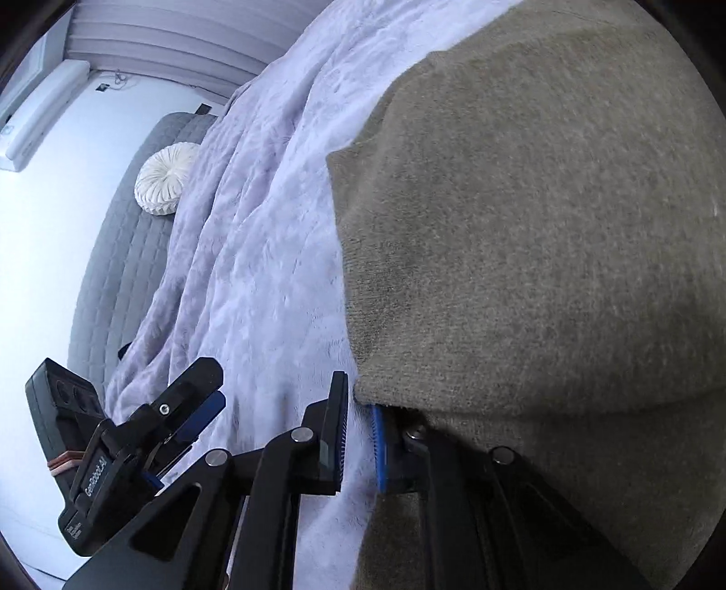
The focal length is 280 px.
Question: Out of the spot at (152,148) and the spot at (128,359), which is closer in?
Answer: Should be the spot at (128,359).

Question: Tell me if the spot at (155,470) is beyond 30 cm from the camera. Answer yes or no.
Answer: no

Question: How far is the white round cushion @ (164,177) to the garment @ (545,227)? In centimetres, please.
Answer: 129.5 cm or so.

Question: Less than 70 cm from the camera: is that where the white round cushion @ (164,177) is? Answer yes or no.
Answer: no

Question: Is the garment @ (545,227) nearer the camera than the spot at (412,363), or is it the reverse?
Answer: The nearer one is the garment @ (545,227).

